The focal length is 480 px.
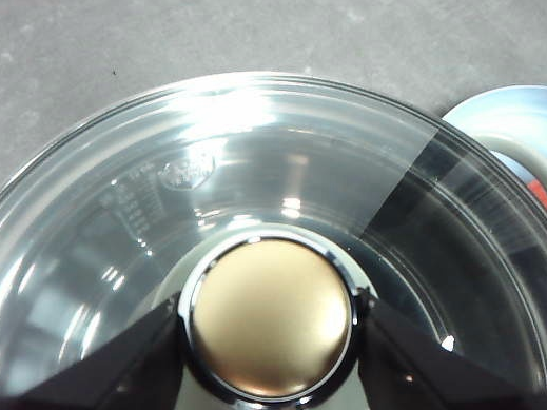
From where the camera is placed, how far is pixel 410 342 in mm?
99

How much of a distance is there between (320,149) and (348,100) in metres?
0.03

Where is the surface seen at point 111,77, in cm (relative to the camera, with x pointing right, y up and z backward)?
(-13.1, 10.3, -38.9)

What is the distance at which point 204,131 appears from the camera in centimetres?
22.0

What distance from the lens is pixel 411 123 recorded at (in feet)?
0.70

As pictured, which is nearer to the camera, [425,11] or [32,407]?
[32,407]

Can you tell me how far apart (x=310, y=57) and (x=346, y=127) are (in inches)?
8.11

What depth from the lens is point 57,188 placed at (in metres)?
0.20

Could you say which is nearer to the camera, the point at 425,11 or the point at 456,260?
the point at 456,260

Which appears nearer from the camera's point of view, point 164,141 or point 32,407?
point 32,407

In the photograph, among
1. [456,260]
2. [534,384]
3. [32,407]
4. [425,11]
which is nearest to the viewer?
[32,407]

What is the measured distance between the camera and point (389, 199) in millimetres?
224

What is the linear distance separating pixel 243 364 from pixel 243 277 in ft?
0.07

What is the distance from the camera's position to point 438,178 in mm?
212

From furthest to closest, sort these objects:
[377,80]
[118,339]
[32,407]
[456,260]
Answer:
[377,80] > [456,260] > [118,339] > [32,407]

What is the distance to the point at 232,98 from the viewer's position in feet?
0.71

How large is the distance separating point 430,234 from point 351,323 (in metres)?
0.12

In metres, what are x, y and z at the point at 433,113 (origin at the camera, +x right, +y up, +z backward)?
(0.128, 0.073, -0.384)

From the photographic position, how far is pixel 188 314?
11.5 centimetres

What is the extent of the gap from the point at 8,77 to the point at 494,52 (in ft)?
1.32

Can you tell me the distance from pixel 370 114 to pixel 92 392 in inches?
6.72

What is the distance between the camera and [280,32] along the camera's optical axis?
41.6cm

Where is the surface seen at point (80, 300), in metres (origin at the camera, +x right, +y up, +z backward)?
(-0.087, -0.044, -0.217)
